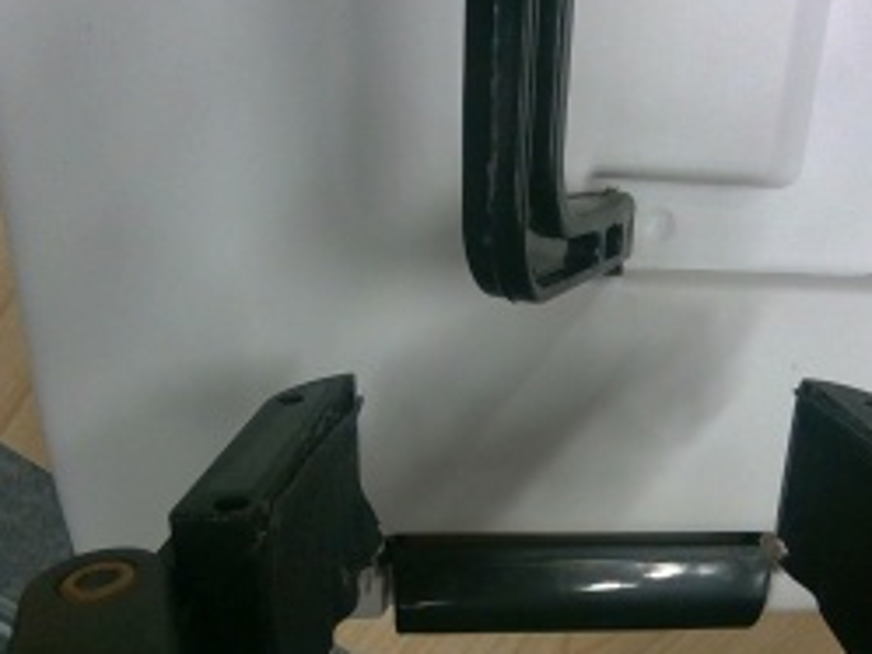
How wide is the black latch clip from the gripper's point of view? 18 millimeters
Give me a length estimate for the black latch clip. 66 millimeters
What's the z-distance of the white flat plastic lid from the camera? 111 millimeters
